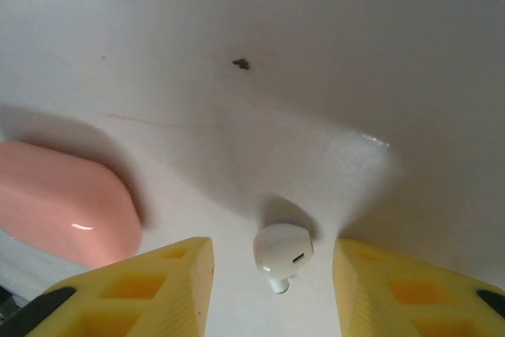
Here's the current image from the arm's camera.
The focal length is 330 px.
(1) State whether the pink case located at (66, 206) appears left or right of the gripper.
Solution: Left
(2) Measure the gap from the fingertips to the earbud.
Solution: 0.8 centimetres
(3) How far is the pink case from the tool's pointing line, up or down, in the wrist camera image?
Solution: Up: 0.9 centimetres
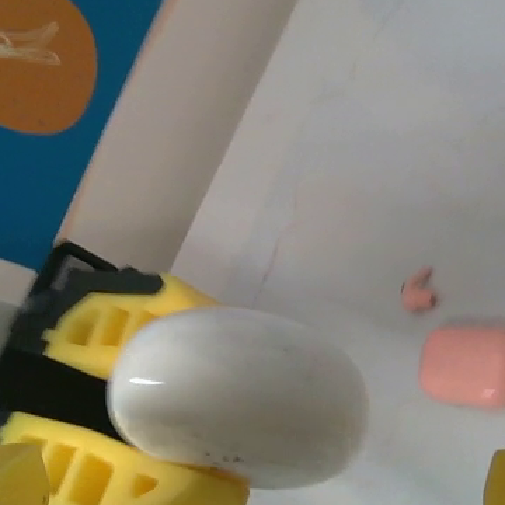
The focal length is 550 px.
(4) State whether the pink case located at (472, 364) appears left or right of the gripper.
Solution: Right
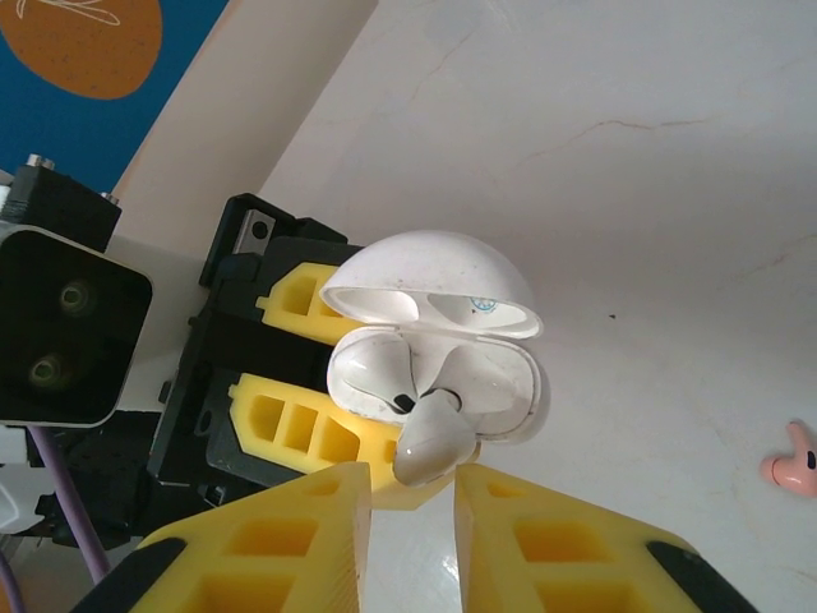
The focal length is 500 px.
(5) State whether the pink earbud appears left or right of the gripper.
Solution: Right
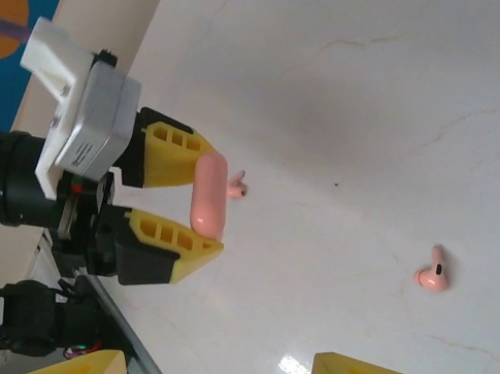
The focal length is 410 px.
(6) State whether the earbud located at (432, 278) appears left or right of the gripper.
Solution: Right
